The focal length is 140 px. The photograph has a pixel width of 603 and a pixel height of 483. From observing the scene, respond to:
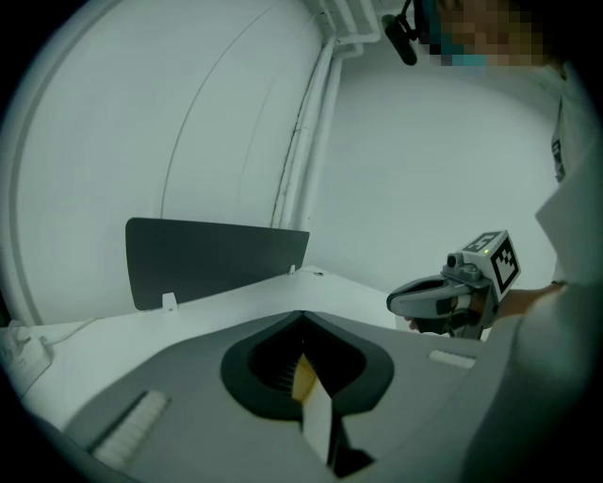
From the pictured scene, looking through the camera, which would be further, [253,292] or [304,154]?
[304,154]

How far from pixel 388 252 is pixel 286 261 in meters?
0.607

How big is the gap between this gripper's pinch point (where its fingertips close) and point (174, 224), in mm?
354

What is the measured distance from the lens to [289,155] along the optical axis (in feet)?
2.267

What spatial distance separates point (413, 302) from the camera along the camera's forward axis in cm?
13.7

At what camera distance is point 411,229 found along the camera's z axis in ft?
2.334

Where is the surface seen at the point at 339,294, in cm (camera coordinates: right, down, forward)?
(18.4, 26.3, 65.5)

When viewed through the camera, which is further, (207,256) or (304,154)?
(304,154)

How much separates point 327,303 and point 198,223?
0.538m

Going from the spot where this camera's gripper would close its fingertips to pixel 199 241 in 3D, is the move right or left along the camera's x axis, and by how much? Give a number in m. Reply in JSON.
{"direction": "left", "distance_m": 0.282}

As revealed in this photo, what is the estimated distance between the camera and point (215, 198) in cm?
45.4

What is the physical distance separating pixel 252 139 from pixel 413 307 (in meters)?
0.716

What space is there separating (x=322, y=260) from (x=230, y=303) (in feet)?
2.326

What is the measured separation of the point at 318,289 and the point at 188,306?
21.33 inches

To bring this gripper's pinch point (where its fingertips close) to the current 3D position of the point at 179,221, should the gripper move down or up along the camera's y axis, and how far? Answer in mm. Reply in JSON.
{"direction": "up", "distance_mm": 100}

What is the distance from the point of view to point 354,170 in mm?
863

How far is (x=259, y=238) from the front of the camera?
519 millimetres

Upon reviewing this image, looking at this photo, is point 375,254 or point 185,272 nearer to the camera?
point 185,272

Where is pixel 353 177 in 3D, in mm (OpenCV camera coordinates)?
(345, -420, 869)

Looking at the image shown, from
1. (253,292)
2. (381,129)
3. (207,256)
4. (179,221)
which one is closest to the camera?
(179,221)

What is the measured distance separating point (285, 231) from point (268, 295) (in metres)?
0.286

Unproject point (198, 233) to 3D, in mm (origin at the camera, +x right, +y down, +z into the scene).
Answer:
(-270, -19, 323)

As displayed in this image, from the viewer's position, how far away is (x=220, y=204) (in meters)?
0.479

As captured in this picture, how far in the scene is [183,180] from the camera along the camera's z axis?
0.340 m

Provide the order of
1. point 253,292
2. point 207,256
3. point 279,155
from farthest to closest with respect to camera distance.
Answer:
1. point 279,155
2. point 253,292
3. point 207,256

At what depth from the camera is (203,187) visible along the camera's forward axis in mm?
405

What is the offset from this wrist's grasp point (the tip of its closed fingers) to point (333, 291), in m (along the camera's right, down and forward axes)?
(0.147, 0.201, 0.564)
